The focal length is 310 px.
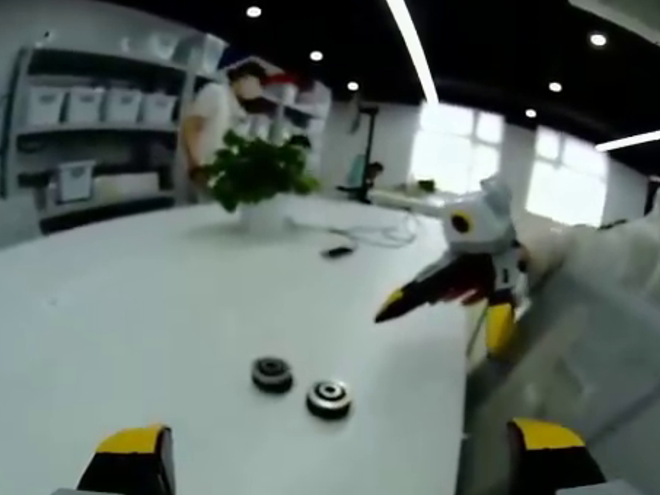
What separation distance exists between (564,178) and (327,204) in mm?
4383

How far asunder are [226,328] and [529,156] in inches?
204.51

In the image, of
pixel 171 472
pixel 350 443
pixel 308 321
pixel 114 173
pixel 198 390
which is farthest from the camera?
pixel 114 173

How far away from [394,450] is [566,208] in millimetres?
5276

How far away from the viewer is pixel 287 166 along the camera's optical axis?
2.795ft

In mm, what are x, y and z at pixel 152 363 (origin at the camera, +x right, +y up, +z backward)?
(-201, -124, -289)

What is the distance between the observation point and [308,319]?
0.439m

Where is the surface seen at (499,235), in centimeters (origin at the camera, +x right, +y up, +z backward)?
(17.2, 1.7, -28.3)

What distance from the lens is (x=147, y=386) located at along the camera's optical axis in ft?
0.823

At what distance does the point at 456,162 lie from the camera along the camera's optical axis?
177.25 inches

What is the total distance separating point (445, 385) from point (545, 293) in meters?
0.163

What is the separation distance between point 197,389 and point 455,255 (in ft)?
1.055

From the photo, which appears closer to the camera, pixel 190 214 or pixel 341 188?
pixel 190 214

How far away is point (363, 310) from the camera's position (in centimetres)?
48.9

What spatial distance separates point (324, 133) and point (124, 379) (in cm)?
518.7

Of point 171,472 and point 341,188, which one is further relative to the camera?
point 341,188

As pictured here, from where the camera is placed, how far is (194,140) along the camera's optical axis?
4.893ft

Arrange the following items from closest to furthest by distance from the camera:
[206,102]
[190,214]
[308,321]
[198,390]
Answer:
[198,390]
[308,321]
[190,214]
[206,102]

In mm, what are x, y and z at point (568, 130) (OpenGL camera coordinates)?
(3825, 2065, -3672)

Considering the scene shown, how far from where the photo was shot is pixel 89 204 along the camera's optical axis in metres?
1.742

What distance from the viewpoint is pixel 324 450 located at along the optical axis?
8.53 inches

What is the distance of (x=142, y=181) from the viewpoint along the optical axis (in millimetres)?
2254

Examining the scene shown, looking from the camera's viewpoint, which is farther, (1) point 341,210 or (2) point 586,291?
(1) point 341,210
